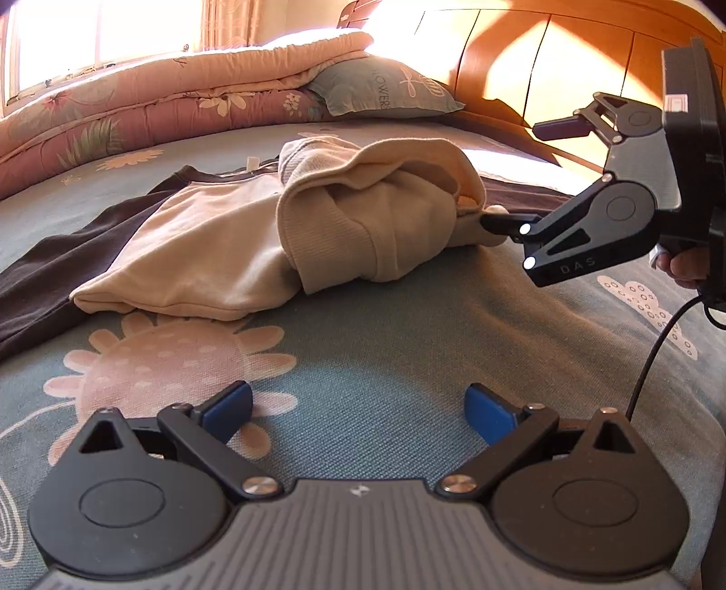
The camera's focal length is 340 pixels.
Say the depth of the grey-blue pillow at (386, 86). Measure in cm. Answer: Maybe 74.5 cm.
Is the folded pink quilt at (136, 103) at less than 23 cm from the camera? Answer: nope
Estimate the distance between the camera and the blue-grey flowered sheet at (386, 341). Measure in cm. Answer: Somewhere near 18.3 cm.
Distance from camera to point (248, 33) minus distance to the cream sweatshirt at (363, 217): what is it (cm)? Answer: Depth difference is 142.1 cm.
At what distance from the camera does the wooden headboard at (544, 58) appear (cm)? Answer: Approximately 61.3 cm.
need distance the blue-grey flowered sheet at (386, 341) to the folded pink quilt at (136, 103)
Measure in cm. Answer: I'd say 82.8 cm.
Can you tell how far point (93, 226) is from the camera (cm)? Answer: 26.8 cm from the camera.
